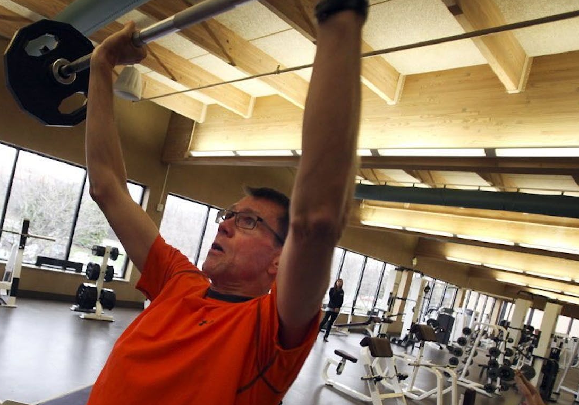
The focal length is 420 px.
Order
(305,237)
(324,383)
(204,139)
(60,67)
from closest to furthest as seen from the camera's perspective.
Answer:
(305,237), (60,67), (324,383), (204,139)

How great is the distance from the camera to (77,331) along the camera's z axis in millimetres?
4638

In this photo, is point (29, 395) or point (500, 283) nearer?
point (29, 395)

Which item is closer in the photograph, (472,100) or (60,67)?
(60,67)

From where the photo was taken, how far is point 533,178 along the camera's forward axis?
5530 millimetres

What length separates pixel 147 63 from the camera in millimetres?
4280

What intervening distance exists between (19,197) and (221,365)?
600 cm

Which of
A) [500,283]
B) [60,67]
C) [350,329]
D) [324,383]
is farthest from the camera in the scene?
[500,283]

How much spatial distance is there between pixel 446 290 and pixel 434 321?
5.71 m

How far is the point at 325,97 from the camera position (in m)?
0.45

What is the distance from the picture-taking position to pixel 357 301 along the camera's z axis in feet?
36.8

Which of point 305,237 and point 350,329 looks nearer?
point 305,237

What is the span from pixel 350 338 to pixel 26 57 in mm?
9266

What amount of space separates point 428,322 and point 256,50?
26.4ft

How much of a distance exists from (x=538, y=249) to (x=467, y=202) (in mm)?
2995

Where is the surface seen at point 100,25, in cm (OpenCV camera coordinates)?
(-128, -119, 289)

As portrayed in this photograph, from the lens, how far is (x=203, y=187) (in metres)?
7.46

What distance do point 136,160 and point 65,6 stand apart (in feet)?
9.89

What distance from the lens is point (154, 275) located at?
3.14 ft

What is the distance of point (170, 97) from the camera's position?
18.0 ft

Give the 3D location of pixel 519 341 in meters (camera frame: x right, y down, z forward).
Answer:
(4.43, 2.69, 8.28)

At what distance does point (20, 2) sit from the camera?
3720 millimetres

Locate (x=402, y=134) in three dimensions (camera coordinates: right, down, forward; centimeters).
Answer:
(99, -59, 382)
